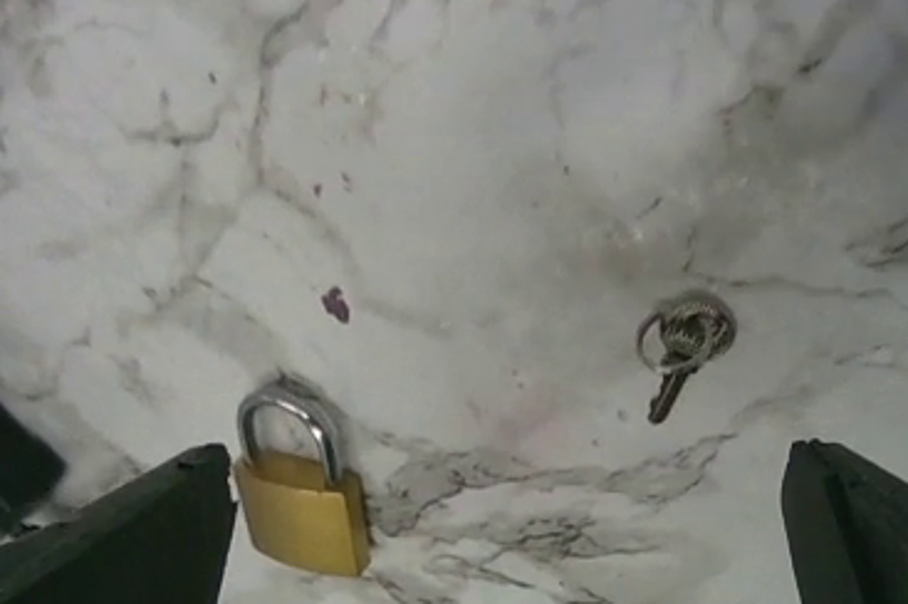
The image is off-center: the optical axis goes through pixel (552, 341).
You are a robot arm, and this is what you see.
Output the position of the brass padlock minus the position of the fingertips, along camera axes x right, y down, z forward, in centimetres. (-6.1, 2.7, 11.3)
